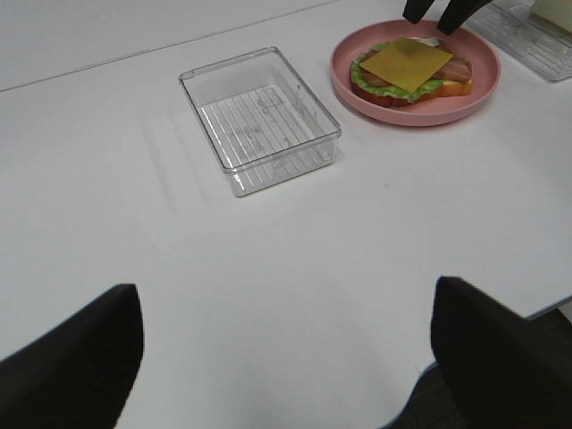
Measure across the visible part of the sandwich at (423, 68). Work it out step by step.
Physical size: about 15.1 cm
Opposite edges: (351, 79), (469, 62)
Size in pixels = sqrt((469 - 351)^2 + (79 - 62)^2) = 119 px
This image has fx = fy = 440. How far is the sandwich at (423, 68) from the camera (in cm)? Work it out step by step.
Depth = focal length * physical size / size in pixels = 440 * 15.1 / 119 = 55.8 cm
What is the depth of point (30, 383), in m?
0.072
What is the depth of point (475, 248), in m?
0.417
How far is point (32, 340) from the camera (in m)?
0.384
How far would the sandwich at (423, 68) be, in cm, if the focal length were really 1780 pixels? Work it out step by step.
Depth = focal length * physical size / size in pixels = 1780 * 15.1 / 119 = 225.9 cm
